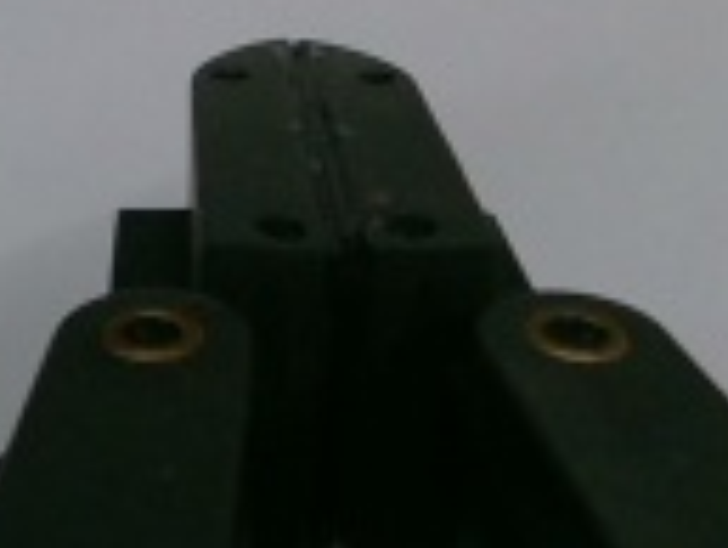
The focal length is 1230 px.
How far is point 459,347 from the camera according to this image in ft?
0.27

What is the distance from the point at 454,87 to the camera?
16.0 centimetres

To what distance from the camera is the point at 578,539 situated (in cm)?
6.6

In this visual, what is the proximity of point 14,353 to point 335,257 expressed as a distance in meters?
0.07

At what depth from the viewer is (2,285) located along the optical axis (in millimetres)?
143

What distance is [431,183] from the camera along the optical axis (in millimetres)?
87

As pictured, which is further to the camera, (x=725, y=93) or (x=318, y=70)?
(x=725, y=93)

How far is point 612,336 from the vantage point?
0.259 feet

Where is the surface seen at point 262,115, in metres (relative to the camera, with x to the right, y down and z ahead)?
(-0.008, -0.012, 0.095)

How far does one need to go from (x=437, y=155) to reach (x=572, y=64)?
0.255 ft

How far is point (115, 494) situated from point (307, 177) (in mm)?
33

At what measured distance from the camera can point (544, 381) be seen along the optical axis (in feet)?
0.24

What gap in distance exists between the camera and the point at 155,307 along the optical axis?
0.249ft

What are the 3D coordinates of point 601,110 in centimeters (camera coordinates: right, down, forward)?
(3.0, -2.1, 16.0)

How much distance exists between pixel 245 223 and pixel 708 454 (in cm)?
3.2

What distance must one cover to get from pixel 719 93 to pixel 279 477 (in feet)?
0.33

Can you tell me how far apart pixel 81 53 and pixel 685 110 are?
7.9 centimetres

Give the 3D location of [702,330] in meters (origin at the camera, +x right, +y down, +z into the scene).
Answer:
(0.038, 0.006, 0.146)

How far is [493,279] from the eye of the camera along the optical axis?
0.08 metres
